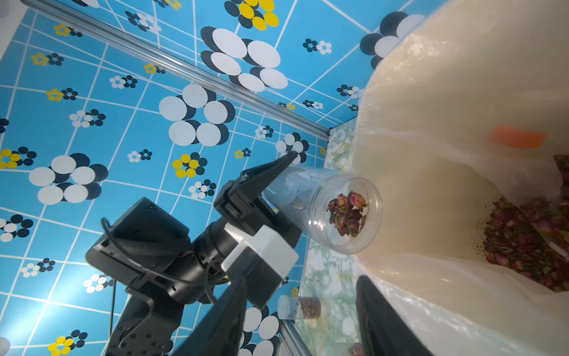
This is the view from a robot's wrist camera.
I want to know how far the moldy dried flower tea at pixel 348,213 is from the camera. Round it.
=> about 6in
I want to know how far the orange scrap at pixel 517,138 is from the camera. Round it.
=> about 9in
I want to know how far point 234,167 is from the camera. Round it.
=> about 28in
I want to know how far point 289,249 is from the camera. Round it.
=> about 6in
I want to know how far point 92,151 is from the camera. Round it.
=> about 23in
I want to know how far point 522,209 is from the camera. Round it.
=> about 10in
